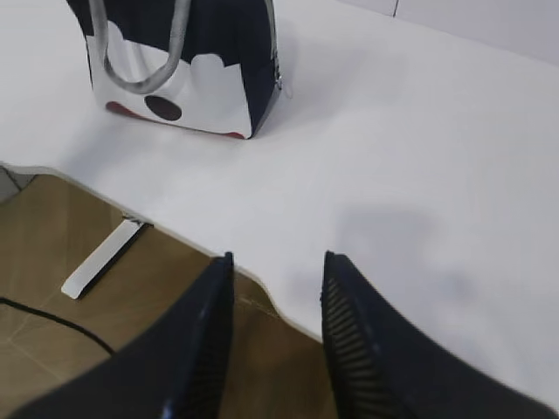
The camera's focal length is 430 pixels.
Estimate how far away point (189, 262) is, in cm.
143.1
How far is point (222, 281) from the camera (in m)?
0.098
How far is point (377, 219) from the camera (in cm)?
51.4
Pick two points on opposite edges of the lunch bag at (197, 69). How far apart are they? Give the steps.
True span ≈ 25.9 cm
Edges: (89, 69), (280, 69)
Apparent span = 280 − 89 = 191 px
